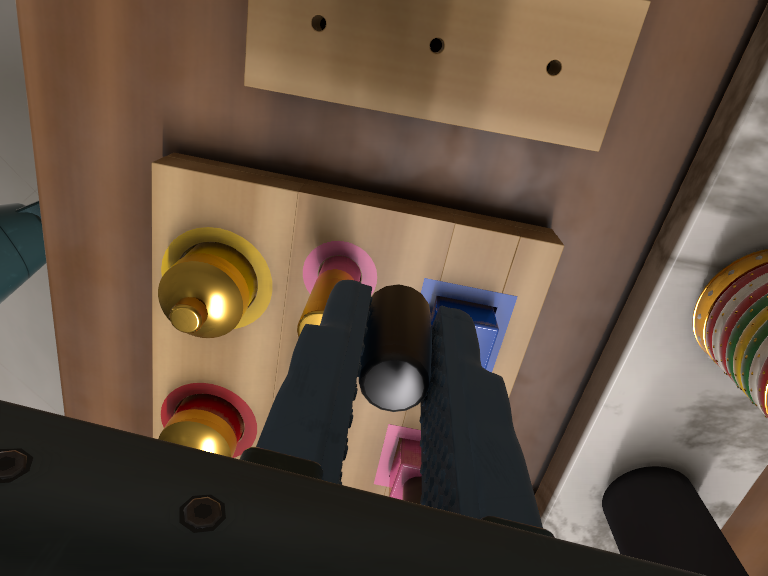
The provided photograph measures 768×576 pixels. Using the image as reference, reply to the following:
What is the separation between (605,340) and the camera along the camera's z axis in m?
0.302

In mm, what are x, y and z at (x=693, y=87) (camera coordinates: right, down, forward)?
(144, -93, 243)

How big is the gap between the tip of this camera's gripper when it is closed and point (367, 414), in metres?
0.162

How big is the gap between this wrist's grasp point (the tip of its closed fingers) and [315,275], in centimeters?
12.0

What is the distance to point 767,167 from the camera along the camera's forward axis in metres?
0.232

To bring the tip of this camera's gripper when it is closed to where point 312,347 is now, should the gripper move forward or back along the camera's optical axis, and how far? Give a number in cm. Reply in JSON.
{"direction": "back", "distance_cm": 4.2}

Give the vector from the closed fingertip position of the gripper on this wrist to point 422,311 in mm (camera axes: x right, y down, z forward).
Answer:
(7, -4, -9)

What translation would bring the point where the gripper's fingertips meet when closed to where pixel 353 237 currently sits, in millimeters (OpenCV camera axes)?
(-19, -35, 103)

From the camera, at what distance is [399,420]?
11.88 inches

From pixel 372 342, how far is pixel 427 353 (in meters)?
0.014

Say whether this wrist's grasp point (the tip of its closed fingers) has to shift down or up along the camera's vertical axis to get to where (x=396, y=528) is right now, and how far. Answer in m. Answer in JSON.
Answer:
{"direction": "down", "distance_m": 0.017}

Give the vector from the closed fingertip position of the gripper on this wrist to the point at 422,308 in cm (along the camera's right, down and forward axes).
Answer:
(0.7, -0.5, -0.7)

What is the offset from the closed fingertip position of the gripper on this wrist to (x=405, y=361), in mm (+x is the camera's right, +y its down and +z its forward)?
(1, 7, -31)

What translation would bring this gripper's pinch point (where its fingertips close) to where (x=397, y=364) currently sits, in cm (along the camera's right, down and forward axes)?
(-0.1, 0.7, -3.1)

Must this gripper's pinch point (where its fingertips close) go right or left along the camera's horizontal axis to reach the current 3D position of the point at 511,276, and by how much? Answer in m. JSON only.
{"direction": "right", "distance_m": 0.060}

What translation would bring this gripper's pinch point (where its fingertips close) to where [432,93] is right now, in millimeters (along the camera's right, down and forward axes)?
(17, -95, 74)

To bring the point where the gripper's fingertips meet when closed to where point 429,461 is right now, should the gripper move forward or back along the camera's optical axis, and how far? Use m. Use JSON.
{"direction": "back", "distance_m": 0.041}

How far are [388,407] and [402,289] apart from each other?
0.037 metres

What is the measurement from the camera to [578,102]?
8.83 inches

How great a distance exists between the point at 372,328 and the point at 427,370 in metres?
0.019
